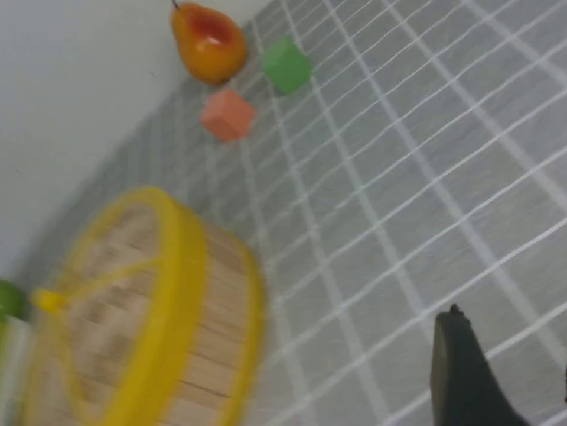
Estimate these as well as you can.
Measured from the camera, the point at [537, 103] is 12.5 in away.
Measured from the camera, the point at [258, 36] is 25.6 in away.
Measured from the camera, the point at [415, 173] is 13.5 in away.
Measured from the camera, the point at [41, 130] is 29.5 in away.
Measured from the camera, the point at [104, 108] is 29.7 in away.
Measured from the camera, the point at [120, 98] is 29.7 in away.
